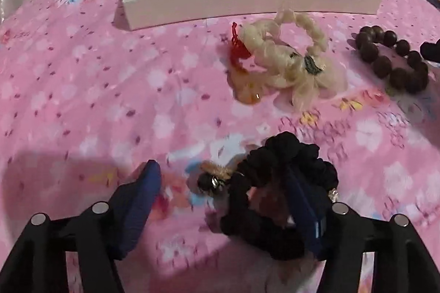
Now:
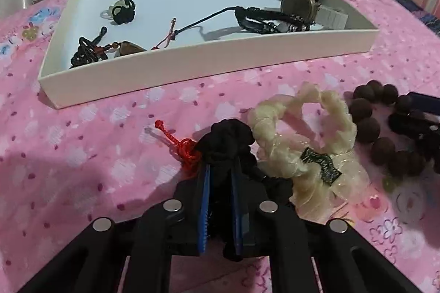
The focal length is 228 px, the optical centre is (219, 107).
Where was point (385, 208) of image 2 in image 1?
[388, 103]
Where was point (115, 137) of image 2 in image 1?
[182, 42]
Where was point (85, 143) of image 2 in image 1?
[157, 46]
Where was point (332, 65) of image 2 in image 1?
[343, 17]
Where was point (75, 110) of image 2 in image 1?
[147, 30]
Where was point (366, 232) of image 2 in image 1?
[373, 113]
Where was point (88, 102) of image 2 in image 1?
[157, 25]
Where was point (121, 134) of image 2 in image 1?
[187, 40]
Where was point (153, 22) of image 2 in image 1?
out of view
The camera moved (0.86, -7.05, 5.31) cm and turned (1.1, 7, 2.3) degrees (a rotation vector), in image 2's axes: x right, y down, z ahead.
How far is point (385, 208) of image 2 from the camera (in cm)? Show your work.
Same point in image 1: (388, 103)
Lens distortion: too large to triangulate
Depth by eye: about 10.8 cm
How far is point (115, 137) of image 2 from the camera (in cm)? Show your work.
Same point in image 1: (182, 42)
Lens distortion: too large to triangulate
Depth by eye: about 13.3 cm
